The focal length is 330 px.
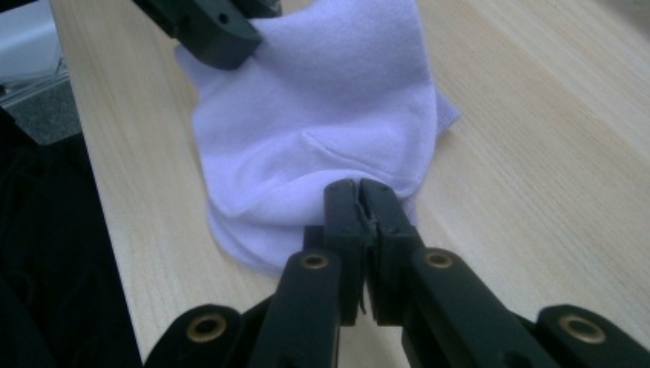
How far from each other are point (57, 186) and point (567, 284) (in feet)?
0.99

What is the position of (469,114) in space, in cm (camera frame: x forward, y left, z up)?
(13.8, -6.1, 3.0)

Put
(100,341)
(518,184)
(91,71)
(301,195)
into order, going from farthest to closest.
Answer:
(100,341)
(91,71)
(518,184)
(301,195)

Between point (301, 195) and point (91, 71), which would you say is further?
point (91, 71)

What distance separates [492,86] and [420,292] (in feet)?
0.38

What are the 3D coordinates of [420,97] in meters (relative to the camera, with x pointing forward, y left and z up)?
(0.095, -0.028, 0.025)

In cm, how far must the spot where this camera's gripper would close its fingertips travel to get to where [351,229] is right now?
3.9

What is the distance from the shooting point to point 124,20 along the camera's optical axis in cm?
17.5

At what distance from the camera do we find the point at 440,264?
0.212ft

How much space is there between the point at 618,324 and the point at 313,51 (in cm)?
12.9

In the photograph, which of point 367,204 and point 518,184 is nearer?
point 367,204

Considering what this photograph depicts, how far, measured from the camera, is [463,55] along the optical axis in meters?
0.15

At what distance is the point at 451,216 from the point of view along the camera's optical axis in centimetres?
12.2

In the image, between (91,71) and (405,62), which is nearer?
(405,62)

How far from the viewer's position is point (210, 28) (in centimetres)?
9.5

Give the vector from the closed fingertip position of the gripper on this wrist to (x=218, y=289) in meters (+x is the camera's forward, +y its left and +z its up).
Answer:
(0.005, 0.046, -0.029)

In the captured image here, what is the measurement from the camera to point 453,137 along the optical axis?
135mm

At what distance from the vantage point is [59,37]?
0.17 meters

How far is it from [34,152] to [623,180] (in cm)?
36.6

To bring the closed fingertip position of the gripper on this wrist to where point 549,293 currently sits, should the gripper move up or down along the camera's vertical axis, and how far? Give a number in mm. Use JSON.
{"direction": "down", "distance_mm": 28}

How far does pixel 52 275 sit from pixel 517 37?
299mm

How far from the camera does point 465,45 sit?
0.503ft

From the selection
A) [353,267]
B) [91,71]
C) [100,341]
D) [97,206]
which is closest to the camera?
[353,267]

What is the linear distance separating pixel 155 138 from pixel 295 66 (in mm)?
76

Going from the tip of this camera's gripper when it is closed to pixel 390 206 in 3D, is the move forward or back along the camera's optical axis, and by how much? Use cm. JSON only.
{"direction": "back", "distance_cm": 3.0}

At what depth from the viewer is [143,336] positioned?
11.3cm

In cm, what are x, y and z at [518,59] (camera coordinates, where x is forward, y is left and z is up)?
(14.8, -8.7, 5.6)
